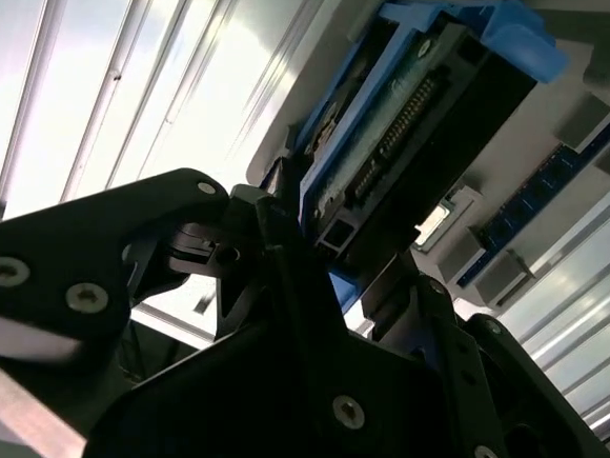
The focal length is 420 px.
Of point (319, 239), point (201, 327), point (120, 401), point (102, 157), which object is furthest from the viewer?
point (201, 327)

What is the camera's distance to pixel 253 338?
0.262ft

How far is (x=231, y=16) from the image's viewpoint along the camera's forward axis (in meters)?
0.229

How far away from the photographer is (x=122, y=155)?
0.272m

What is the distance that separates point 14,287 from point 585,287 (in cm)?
36.2

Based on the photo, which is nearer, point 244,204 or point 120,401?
point 120,401

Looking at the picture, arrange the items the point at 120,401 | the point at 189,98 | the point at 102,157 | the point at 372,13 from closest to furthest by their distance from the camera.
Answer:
the point at 120,401
the point at 372,13
the point at 189,98
the point at 102,157

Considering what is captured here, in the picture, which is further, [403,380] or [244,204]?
[244,204]

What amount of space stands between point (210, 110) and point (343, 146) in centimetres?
14.2

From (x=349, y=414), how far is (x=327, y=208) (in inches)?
2.59

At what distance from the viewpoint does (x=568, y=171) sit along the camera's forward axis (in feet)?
0.782

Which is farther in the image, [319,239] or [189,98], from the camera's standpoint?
[189,98]

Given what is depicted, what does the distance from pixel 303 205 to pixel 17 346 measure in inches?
3.83

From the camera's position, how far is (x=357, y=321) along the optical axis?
337 mm

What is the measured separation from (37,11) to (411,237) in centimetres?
24.5

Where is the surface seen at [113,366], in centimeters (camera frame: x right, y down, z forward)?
(-3.2, 2.3, 7.0)

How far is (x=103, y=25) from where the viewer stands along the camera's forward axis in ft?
0.763

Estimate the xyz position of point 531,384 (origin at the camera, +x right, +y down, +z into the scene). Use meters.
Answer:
(0.056, 0.038, 0.101)

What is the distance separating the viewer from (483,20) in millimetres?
101

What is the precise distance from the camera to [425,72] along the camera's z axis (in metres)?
0.106

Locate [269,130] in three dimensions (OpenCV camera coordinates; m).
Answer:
(-0.021, -0.060, 0.253)

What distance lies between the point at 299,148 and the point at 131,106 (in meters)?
0.114

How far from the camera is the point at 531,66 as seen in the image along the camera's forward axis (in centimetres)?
9.4
